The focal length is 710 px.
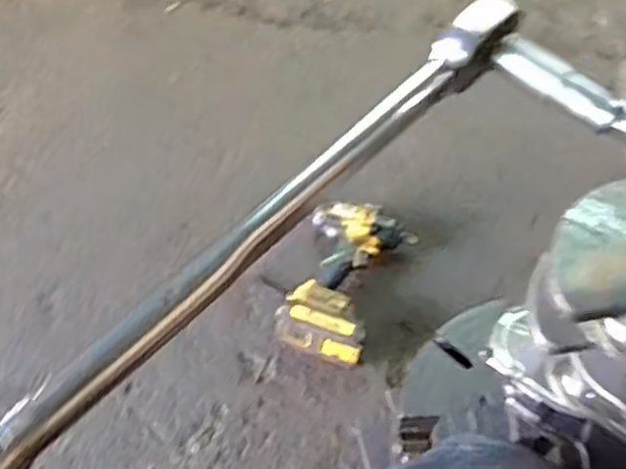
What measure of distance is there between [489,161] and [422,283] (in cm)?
28.5

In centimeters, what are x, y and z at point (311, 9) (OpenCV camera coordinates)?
(-0.4, -44.6, 141.2)

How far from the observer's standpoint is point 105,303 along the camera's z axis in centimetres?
103.0

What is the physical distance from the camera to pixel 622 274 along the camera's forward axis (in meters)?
0.46

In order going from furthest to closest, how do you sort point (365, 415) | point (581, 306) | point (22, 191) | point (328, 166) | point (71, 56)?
1. point (71, 56)
2. point (22, 191)
3. point (365, 415)
4. point (581, 306)
5. point (328, 166)

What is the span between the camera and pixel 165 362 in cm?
96.7

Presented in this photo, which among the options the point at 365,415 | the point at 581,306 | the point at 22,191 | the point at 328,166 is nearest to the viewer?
the point at 328,166

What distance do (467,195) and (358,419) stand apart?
1.339 feet

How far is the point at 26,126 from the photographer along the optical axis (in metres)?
1.21

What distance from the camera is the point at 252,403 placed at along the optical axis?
94.8 cm

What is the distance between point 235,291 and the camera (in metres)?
1.04

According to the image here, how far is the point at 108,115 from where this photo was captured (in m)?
1.20

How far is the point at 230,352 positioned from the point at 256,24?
2.229 feet

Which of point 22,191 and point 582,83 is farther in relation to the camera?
point 22,191

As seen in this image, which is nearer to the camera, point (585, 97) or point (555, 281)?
point (585, 97)

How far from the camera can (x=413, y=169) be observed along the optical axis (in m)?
1.18

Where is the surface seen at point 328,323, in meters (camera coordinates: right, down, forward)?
(0.020, 0.115, 0.921)

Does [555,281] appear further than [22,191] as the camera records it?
No

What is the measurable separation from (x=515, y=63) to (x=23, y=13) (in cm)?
124.1

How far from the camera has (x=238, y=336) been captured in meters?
0.99

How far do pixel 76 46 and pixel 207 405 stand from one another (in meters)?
0.75

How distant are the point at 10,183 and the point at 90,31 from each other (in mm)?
362

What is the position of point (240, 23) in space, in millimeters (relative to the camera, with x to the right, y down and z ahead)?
(-139, -404, 1357)
